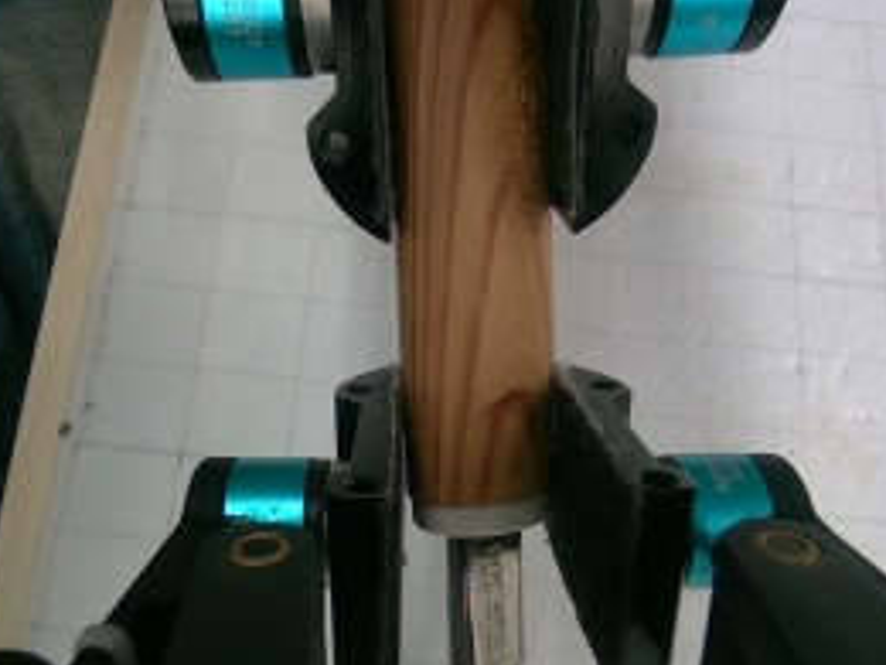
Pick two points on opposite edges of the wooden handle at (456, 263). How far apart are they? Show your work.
True size ~ 1.7 cm
Opposite edges: (399, 265), (549, 261)
Apparent size = sqrt((549 - 399)**2 + (265 - 261)**2) = 150 px
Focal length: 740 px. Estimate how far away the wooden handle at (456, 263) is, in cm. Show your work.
Depth = focal length * true size / apparent size = 740 * 1.7 / 150 = 8.4 cm
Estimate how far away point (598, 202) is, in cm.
8.6
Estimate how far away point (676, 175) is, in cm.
18.9
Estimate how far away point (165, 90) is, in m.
0.19
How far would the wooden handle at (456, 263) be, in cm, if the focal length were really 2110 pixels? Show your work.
Depth = focal length * true size / apparent size = 2110 * 1.7 / 150 = 23.9 cm
